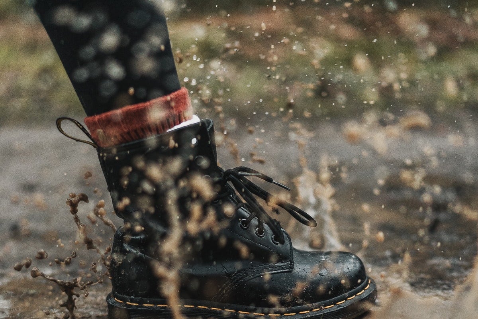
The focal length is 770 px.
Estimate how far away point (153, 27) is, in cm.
79.3
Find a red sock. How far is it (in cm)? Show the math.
Pixel: (140, 119)
Opposite edges: (91, 134), (191, 105)
Size in the image = sqrt((191 - 91)**2 + (134 - 105)**2) = 104 px
True size ~ 10.7 cm
Distance = focal length * true size / size in the image = 770 * 10.7 / 104 = 79.2 cm
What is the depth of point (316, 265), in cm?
87.1
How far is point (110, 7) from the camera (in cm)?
76.7
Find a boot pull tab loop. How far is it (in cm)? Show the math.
Pixel: (79, 127)
Opposite edges: (56, 119), (97, 145)
Size in the image = sqrt((97 - 56)**2 + (145 - 119)**2) = 49 px
True size ~ 5.3 cm
Distance = focal length * true size / size in the image = 770 * 5.3 / 49 = 83.3 cm
